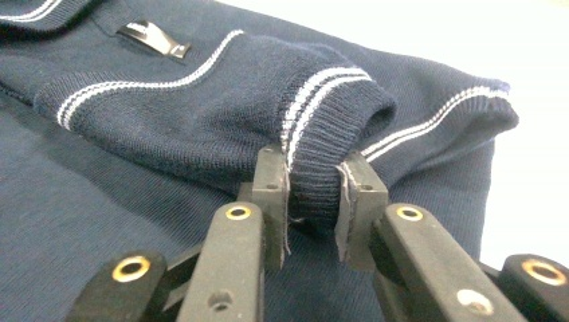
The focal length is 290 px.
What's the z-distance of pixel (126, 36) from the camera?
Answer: Depth: 19.8 cm.
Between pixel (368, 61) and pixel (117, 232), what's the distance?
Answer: That's roughly 16.7 cm.
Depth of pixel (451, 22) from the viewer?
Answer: Somewhere near 28.5 cm.
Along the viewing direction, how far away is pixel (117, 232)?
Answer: Approximately 12.2 cm.
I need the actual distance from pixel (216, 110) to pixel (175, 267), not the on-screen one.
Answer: Around 7.9 cm.
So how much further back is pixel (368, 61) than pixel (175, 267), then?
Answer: Close to 11.9 cm.
